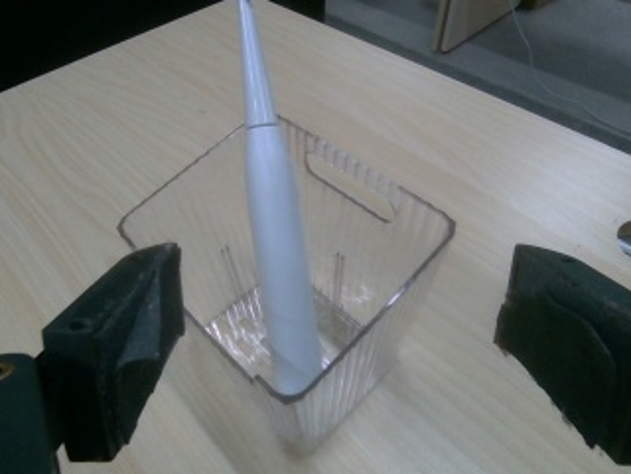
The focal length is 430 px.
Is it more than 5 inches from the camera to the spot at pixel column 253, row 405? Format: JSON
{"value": true}
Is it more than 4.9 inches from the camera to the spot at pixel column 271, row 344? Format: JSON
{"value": true}
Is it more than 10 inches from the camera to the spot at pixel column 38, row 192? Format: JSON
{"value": true}
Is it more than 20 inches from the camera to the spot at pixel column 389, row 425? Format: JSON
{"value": false}
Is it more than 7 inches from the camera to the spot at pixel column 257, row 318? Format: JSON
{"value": true}
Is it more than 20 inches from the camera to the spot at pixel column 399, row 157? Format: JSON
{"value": false}
